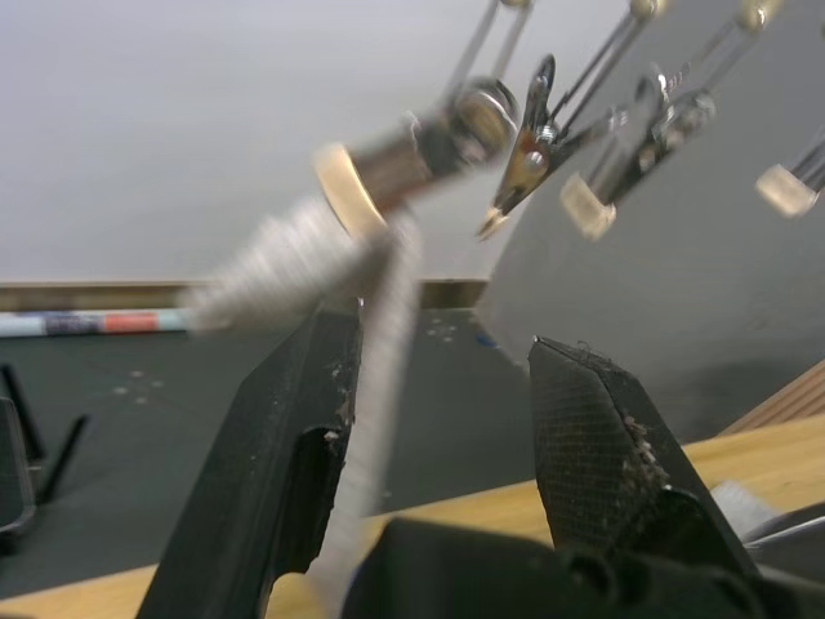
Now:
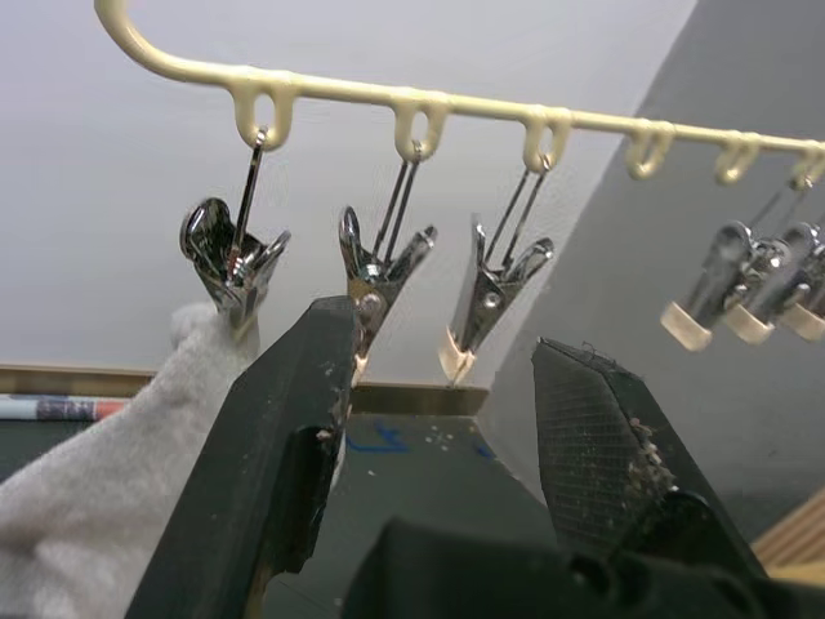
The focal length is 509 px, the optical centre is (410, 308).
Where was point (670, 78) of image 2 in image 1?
out of view
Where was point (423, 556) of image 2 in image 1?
on the gripper
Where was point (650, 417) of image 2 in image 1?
on the gripper
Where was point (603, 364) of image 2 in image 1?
on the gripper
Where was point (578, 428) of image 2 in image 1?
on the gripper
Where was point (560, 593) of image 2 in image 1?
on the gripper
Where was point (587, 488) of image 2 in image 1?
on the gripper
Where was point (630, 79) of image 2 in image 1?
out of view
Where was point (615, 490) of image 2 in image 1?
on the gripper
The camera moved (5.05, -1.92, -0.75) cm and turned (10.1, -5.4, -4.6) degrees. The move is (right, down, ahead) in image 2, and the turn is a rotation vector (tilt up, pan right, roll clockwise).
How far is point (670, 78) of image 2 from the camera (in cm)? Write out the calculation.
In image 1: out of view, so can't triangulate
Depth by eye ≈ 81.2 cm
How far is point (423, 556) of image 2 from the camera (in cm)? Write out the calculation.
In image 1: it moves with the camera, so can't triangulate
Depth by eye ≈ 4.6 cm
